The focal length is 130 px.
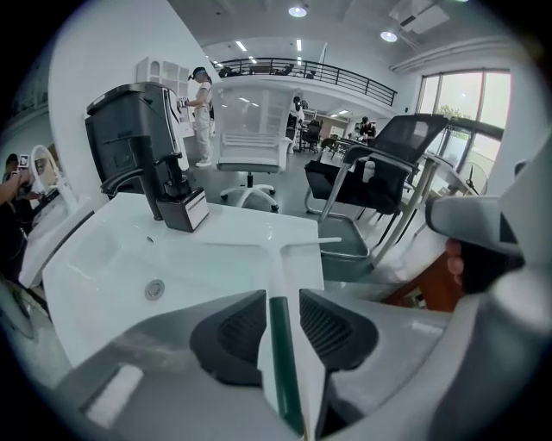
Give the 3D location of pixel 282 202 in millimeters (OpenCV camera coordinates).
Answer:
(33, -192, 1197)

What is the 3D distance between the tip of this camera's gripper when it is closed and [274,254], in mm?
89

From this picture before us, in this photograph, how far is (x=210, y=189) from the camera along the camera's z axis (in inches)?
49.10

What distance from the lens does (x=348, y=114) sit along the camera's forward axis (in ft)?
13.558

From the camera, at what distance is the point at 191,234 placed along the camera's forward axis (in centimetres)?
21.0

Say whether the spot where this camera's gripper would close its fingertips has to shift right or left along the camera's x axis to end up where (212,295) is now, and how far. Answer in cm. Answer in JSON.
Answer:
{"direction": "left", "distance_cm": 9.5}

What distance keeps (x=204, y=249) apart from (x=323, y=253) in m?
0.744

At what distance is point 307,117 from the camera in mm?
4252

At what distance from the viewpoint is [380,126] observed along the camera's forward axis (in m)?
3.739

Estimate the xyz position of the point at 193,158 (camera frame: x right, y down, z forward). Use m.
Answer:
(-1.586, -1.221, 2.024)

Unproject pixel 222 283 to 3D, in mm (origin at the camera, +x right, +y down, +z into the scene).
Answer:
(-77, 82, 160)

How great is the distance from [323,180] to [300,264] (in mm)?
533

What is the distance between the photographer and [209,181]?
1403mm

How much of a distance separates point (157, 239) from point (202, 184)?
1.378 metres

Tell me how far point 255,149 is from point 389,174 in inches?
30.95

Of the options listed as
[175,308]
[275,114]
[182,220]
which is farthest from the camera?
[275,114]

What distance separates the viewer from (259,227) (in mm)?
234

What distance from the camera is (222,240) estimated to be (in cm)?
20.9

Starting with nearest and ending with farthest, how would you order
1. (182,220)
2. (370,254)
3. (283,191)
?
(182,220), (370,254), (283,191)

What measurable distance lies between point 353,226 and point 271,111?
1082 millimetres

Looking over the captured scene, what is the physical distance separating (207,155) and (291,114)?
7.517 ft

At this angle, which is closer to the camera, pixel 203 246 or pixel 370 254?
pixel 203 246

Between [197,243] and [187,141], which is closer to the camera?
[197,243]

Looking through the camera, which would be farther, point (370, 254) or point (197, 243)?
point (370, 254)

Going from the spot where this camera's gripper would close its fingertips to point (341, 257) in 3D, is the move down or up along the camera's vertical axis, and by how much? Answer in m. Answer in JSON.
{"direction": "down", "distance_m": 0.175}

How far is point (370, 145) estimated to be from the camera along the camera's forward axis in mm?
709

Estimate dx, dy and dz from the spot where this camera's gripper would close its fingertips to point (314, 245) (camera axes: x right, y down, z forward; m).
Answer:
(0.053, -0.015, 0.107)
